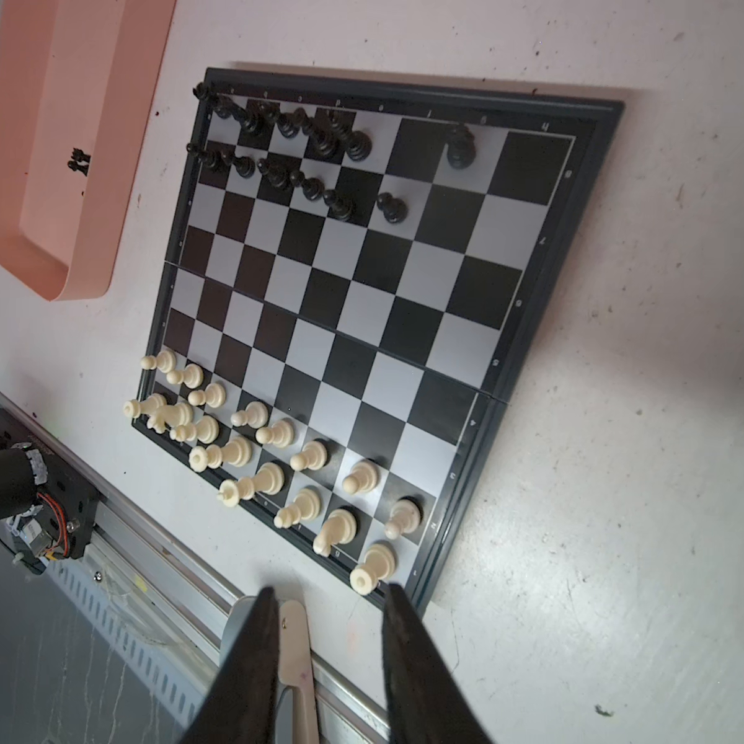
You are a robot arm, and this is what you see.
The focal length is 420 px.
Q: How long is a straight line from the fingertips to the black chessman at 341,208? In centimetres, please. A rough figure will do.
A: 19
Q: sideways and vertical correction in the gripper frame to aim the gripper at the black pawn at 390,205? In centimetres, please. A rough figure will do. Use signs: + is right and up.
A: 4, 6
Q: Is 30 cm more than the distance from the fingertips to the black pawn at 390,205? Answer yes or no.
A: yes
